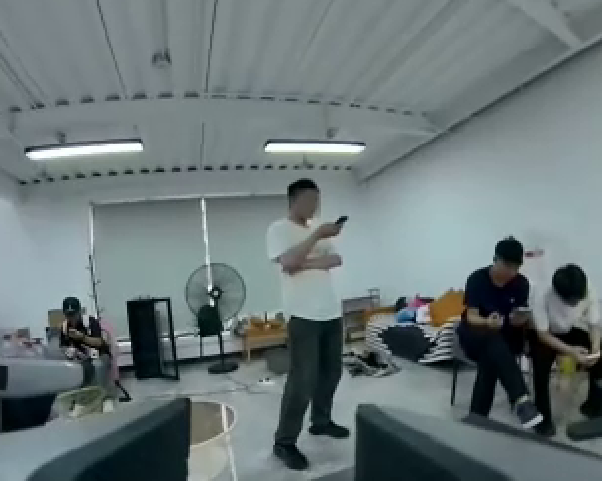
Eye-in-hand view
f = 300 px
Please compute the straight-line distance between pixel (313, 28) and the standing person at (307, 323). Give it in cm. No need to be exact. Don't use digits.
two hundred twelve centimetres

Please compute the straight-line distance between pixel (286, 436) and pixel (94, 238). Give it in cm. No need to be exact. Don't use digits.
four hundred eight centimetres

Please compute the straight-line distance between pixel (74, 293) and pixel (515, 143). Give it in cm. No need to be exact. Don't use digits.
six hundred three centimetres

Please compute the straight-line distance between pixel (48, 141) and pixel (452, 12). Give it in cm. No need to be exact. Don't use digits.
four hundred sixteen centimetres

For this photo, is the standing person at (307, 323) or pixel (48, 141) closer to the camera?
the standing person at (307, 323)

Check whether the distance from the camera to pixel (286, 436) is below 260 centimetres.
yes

